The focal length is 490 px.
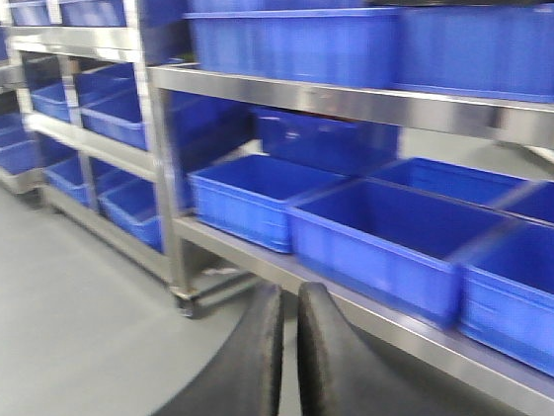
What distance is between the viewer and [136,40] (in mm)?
1498

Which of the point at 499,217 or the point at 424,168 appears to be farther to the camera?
the point at 424,168

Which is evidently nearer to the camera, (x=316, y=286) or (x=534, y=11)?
(x=316, y=286)

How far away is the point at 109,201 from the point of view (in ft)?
6.927

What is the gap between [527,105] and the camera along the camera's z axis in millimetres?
737

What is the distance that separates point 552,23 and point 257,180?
3.723 feet

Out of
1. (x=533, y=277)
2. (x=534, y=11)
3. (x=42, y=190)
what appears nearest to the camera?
(x=534, y=11)

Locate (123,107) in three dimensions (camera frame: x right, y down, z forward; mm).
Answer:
(-632, -415, 2021)

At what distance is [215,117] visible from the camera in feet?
5.713

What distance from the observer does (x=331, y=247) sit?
1.198 m

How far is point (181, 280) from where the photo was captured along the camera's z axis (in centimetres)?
174.5

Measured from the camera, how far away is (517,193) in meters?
1.298

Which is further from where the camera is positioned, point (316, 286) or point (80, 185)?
point (80, 185)

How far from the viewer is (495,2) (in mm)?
862

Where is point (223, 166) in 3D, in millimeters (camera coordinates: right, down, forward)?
(-185, -142, 1681)

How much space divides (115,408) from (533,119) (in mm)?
1270

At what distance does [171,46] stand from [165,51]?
0.029 m

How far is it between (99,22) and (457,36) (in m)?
1.258

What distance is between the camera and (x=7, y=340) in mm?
1687

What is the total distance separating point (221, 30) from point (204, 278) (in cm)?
92.9

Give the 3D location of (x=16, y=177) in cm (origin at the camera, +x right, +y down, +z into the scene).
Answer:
(-141.4, -16.7, 268.5)

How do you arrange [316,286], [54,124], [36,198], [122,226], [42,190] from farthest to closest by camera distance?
[36,198], [42,190], [54,124], [122,226], [316,286]

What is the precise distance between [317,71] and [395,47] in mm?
172
